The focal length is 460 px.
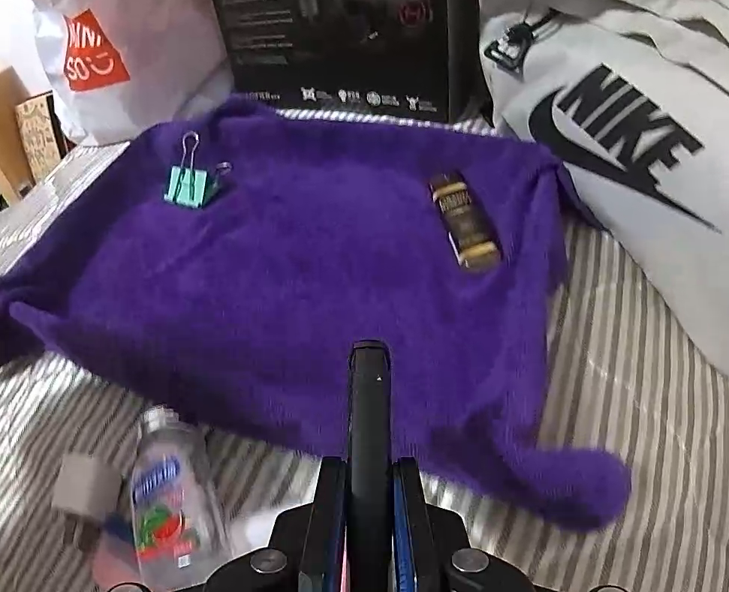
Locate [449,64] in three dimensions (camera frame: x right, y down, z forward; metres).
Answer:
(0.065, -0.183, 0.326)

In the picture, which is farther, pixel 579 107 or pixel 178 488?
pixel 579 107

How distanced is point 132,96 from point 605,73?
15.45 inches

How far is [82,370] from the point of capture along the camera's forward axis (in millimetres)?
247

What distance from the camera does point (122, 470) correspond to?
0.200 meters

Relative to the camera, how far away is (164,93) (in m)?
0.388

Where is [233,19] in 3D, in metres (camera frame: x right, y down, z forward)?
(-0.116, -0.254, 0.353)

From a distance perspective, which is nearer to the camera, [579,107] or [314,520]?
[314,520]

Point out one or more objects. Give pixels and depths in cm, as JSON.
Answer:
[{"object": "grey cube-shaped plug", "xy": [82, 482], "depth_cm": 17.1}, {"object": "watermelon label", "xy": [167, 504], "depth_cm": 14.8}]

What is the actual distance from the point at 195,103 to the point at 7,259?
0.791ft

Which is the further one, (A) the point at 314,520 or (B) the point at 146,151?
(B) the point at 146,151

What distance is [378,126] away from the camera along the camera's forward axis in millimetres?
304

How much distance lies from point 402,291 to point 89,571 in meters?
0.218

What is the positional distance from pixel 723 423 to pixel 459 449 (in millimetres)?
152

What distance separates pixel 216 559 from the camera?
13.3 centimetres

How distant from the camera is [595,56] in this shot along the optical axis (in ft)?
0.712

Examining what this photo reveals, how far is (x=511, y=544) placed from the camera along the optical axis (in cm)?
15.9

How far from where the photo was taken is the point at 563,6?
0.237 m
